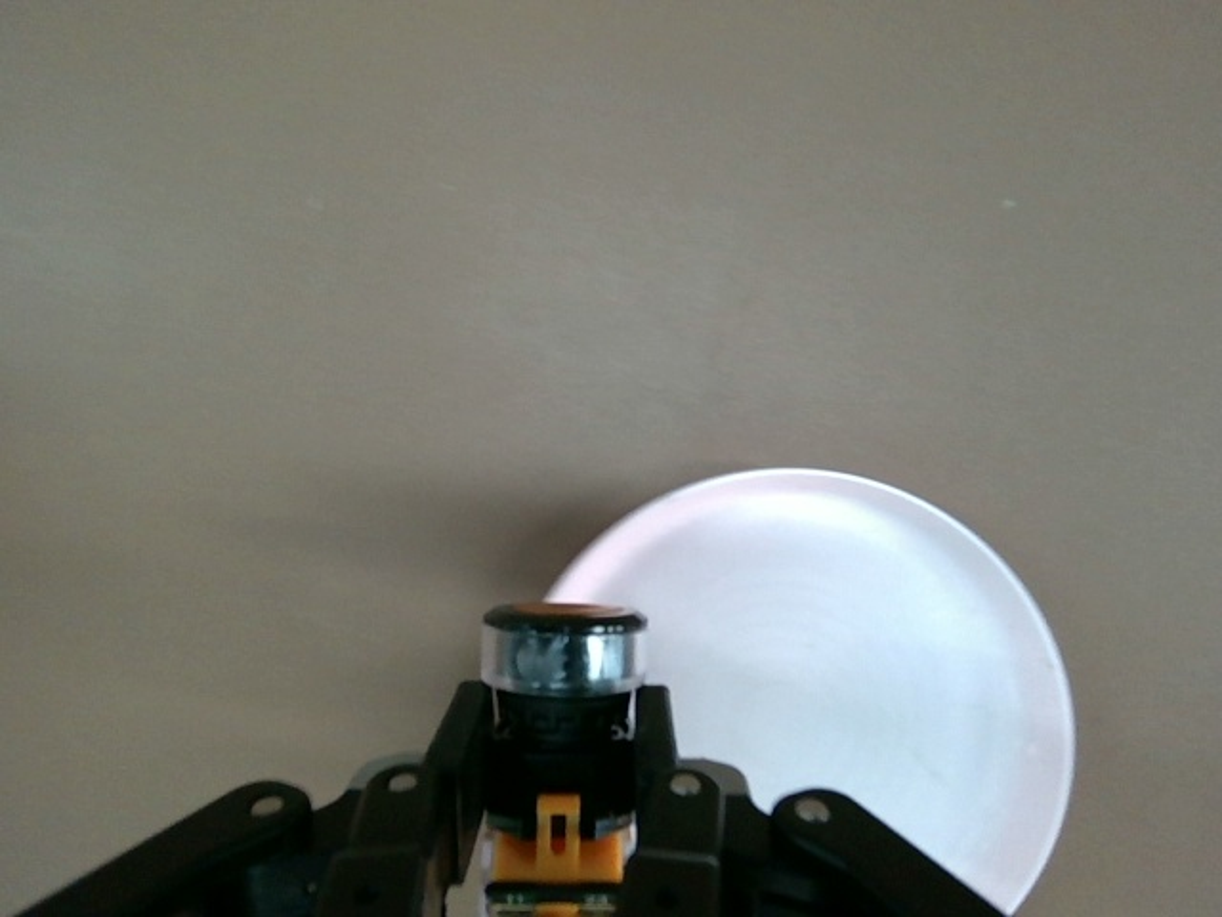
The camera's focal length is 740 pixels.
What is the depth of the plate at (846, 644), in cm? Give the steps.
Real size ≈ 16.8 cm
Edges: (590, 546), (1071, 751)
Size in the image = √((1071 - 590)² + (751 - 546)²) = 523 px
Distance = focal length × real size / size in the image = 740 × 16.8 / 523 = 23.8 cm
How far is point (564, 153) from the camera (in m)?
0.26
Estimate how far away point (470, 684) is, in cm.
15.7
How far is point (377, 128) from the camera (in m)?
0.26
